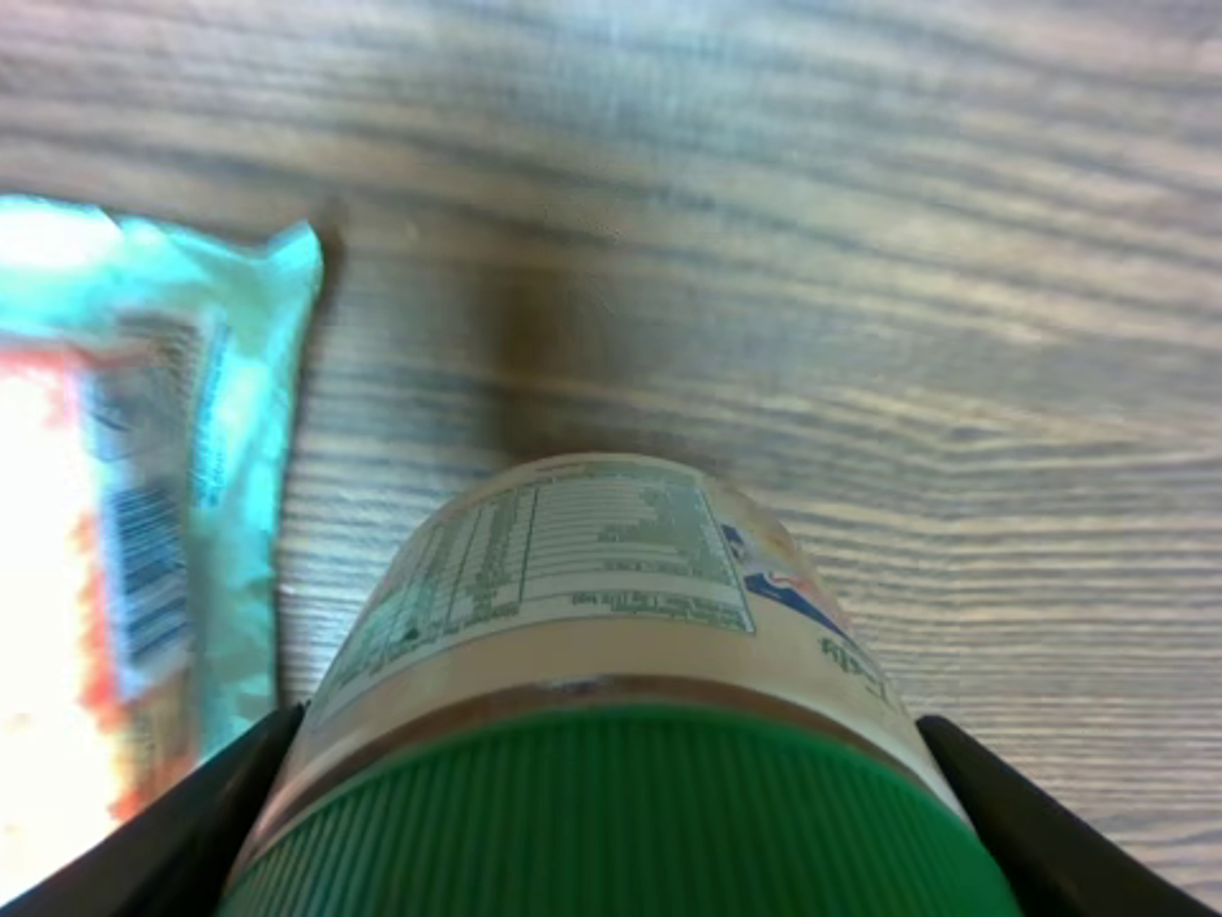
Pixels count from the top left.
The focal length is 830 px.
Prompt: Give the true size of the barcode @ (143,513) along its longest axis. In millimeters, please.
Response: 25 mm or so.

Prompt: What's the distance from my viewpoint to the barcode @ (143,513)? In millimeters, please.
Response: Roughly 110 mm.

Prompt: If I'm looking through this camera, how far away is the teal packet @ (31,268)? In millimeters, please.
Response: I'd say 126 mm.

